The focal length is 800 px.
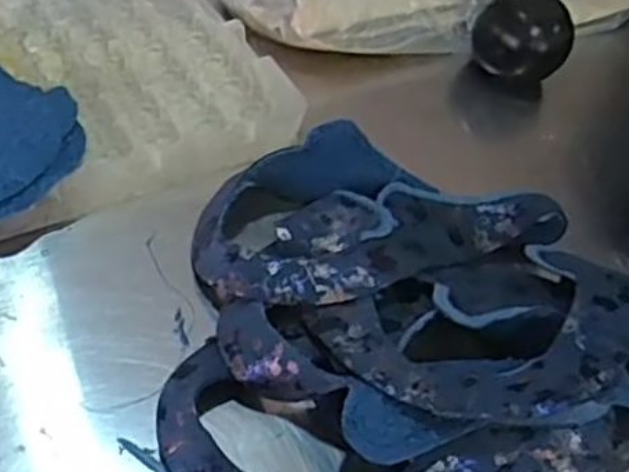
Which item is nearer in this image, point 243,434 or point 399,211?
point 243,434

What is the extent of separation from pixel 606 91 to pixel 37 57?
0.567m

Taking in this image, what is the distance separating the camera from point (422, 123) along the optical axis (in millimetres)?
782

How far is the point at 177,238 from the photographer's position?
1.857 ft

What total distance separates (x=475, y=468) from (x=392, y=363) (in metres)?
0.070

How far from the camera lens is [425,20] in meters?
0.759

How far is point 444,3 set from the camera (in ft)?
2.566

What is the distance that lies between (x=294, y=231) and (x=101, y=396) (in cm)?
17.0

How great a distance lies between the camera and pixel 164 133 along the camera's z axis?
0.620 m

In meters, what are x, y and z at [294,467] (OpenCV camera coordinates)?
(-0.013, 0.133, 0.466)

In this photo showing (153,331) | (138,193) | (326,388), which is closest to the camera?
(326,388)

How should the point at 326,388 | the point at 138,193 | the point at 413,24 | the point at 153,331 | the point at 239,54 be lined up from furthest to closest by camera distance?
the point at 413,24 → the point at 239,54 → the point at 138,193 → the point at 153,331 → the point at 326,388

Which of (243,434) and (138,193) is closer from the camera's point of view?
(243,434)

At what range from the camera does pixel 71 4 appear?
2.369 ft

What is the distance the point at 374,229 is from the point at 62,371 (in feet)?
0.743

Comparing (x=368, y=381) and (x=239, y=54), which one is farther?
(x=239, y=54)

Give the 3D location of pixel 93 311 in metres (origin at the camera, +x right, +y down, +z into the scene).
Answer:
(-0.147, 0.050, 0.513)

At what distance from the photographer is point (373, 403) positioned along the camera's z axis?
45.1cm

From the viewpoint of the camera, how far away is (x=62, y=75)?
0.653 meters

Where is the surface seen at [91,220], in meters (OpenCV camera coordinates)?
(-0.163, -0.012, 0.565)

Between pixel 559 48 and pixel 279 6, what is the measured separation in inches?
9.85

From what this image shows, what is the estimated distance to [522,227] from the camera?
60.0 centimetres

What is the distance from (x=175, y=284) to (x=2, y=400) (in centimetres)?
14.0
